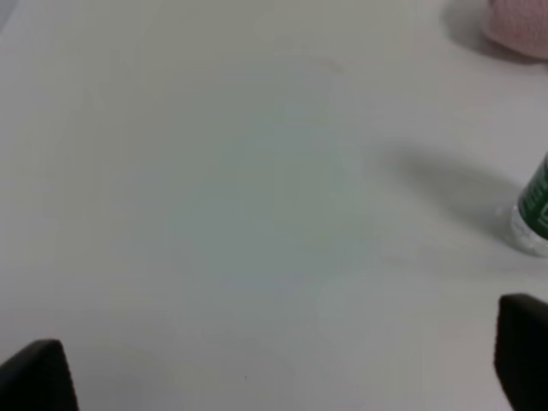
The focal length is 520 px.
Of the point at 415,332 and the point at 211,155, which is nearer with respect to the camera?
the point at 415,332

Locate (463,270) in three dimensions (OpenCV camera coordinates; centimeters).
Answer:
(14.2, 4.7, 40.1)

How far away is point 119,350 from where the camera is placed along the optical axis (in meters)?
0.359

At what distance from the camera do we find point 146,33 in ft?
1.868

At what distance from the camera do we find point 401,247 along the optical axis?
0.413 metres

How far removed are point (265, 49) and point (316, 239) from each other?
24.7 centimetres

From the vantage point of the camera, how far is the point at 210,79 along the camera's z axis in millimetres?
528

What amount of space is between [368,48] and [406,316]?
1.023 ft

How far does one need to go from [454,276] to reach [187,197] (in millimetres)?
223

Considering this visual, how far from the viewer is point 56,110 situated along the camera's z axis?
19.50 inches

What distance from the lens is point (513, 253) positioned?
1.340 feet

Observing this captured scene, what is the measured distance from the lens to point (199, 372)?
35.1 centimetres

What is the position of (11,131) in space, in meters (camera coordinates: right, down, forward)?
(-0.243, -0.070, 0.477)

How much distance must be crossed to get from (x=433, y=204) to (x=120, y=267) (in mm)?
259

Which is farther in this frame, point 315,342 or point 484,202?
point 484,202

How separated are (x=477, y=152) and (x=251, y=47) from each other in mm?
258

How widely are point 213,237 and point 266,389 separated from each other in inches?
4.98

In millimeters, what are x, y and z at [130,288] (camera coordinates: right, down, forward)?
(-110, 59, 386)

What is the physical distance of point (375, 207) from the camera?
435 mm

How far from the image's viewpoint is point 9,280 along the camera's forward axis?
388 mm
